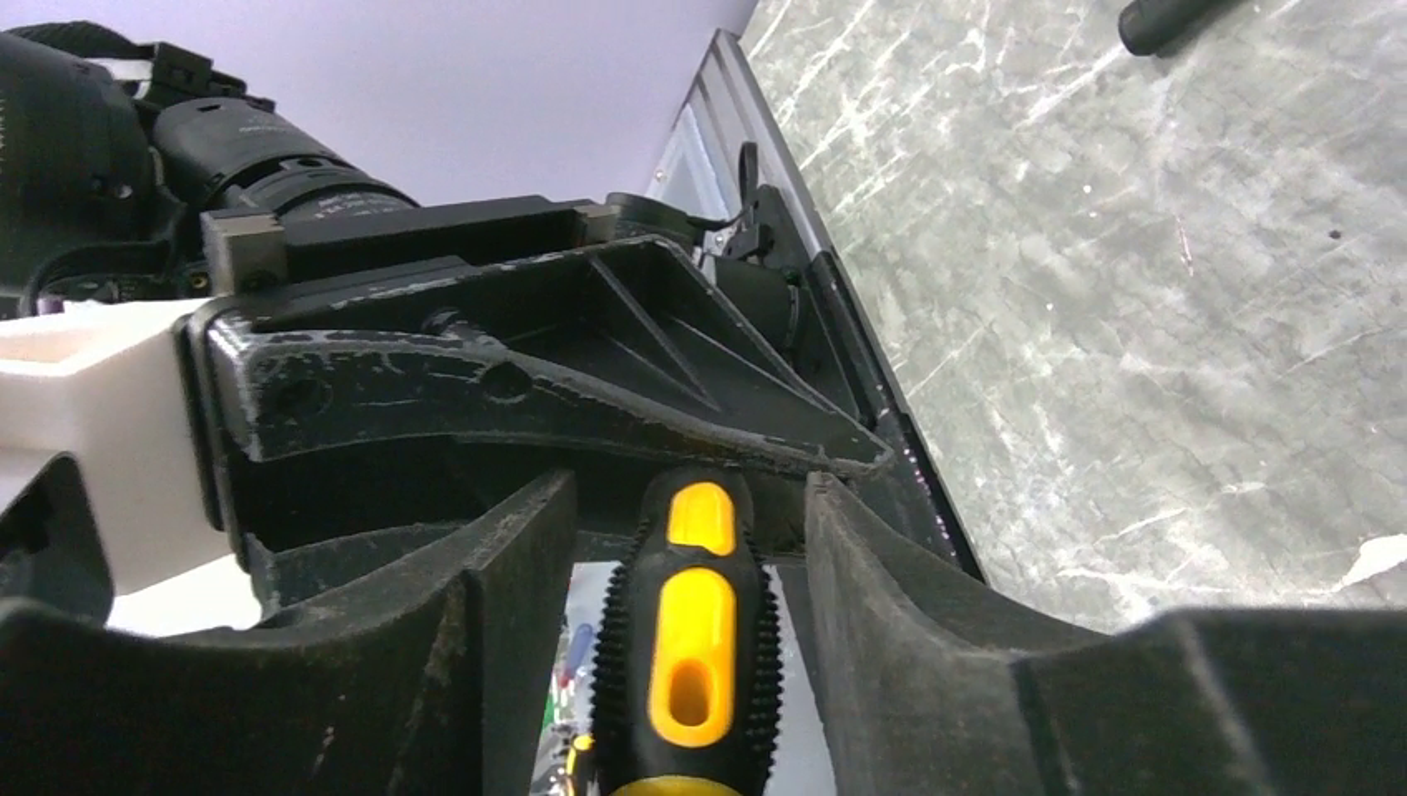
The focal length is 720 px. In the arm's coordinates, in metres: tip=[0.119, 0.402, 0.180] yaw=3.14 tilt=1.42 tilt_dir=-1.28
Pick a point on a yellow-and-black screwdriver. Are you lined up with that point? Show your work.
Yellow-and-black screwdriver: at (686, 695)
Going straight down, the gripper lands at: (688, 484)
Gap right in the image ≈ 0.032 m
Gap up in the image ≈ -0.040 m
Image right, in the arm's axes = (cos(yaw), sin(yaw)) = (cos(3.14), sin(3.14)) = (-1.000, 0.002)
Image up, in the arm's axes = (-sin(yaw), cos(yaw)) = (-0.002, -1.000)
Move = gap right · image right + gap up · image up = 0.032 · (-1.000, 0.002) + (-0.040) · (-0.002, -1.000) = (-0.032, 0.040) m
Goal = tip + move = (0.119, 0.402) + (-0.032, 0.040) = (0.087, 0.442) m
Length of the move = √((-0.032)² + 0.040²) = 0.051 m
Lined up (within 0.02 m)? 0.051 ≥ 0.02, so no
